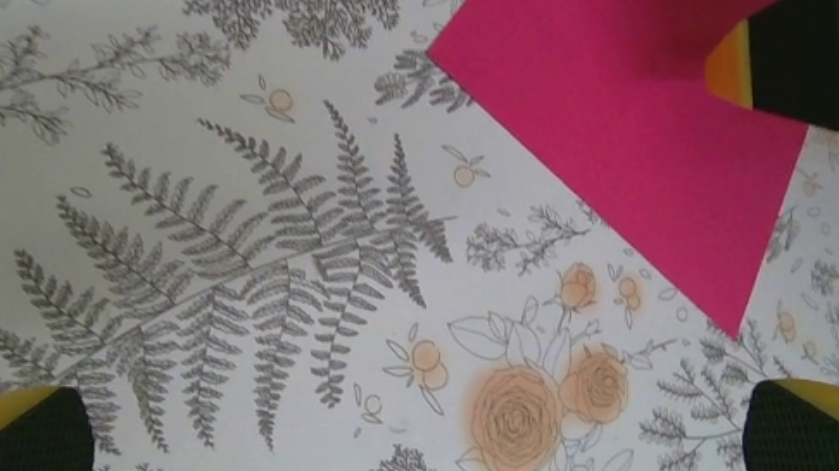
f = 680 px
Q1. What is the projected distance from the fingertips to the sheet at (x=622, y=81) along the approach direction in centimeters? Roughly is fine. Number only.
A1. 22

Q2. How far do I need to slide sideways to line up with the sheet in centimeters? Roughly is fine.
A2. right by 10

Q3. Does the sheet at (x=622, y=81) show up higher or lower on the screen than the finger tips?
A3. higher

